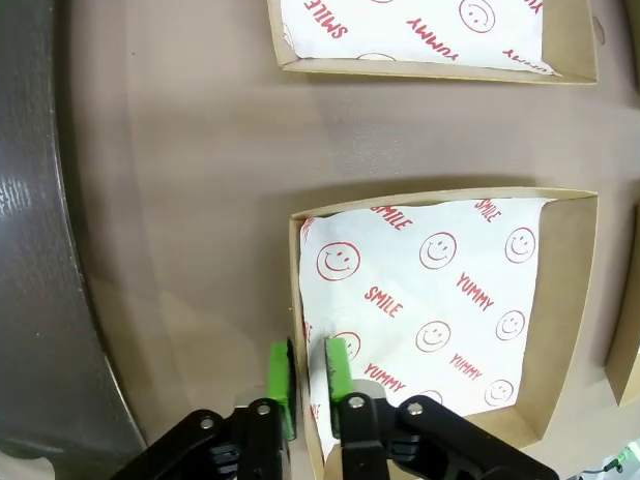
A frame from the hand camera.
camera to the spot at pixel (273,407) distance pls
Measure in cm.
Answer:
about 10.2 cm
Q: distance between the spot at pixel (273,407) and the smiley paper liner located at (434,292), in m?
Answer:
about 0.095 m
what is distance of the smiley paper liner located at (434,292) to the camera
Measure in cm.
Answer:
about 16.6 cm
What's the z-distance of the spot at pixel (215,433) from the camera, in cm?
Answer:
about 9.0 cm
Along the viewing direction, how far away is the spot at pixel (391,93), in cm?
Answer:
about 14.2 cm
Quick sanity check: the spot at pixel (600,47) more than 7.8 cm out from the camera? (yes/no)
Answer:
yes
